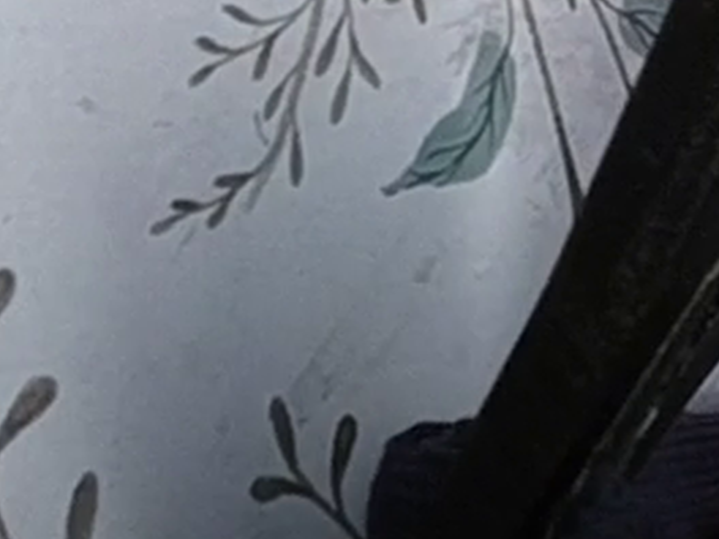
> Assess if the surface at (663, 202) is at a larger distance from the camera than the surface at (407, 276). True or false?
false
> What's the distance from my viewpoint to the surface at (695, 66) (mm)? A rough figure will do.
65 mm
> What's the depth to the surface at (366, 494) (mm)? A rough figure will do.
100 mm
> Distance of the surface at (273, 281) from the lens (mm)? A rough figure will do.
97 mm
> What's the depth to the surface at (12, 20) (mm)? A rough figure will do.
85 mm
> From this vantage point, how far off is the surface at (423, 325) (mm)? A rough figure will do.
106 mm
